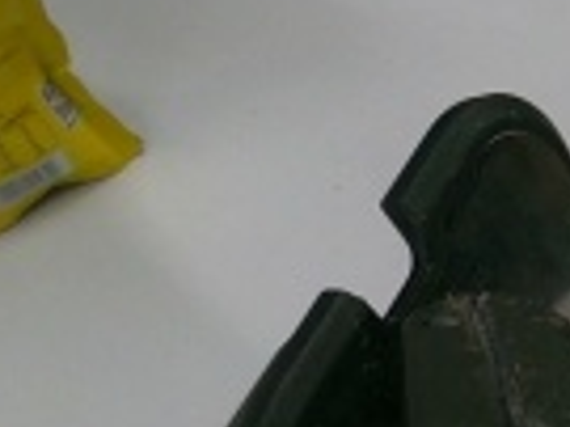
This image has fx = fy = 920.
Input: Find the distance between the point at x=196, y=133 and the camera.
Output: 38.7 cm.
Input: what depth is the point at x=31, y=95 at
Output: 35.0 cm.
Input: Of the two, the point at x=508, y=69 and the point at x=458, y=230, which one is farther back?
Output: The point at x=508, y=69.
